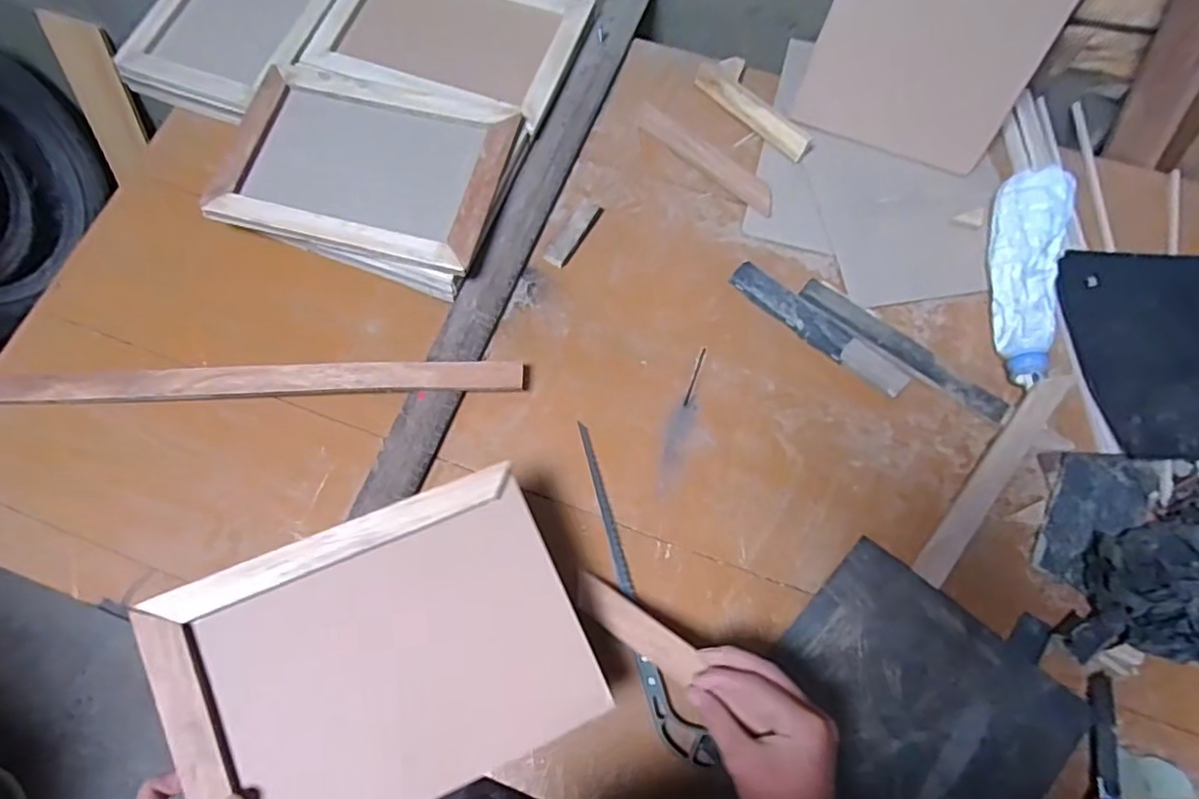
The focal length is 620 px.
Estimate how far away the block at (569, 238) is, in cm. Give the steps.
Edge pixels: (597, 203), (549, 264)
Actual size ≈ 8.5 cm
Size in the image = sqrt((597 - 549)^2 + (264 - 203)^2) = 78 px
Distance = focal length * actual size / size in the image = 620 * 8.5 / 78 = 67.6 cm
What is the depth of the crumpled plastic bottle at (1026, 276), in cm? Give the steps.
Edge pixels: (1050, 164), (1016, 385)
Actual size ≈ 22.4 cm
Size in the image = sqrt((1050 - 1016)^2 + (385 - 164)^2) = 224 px
Distance = focal length * actual size / size in the image = 620 * 22.4 / 224 = 62.0 cm
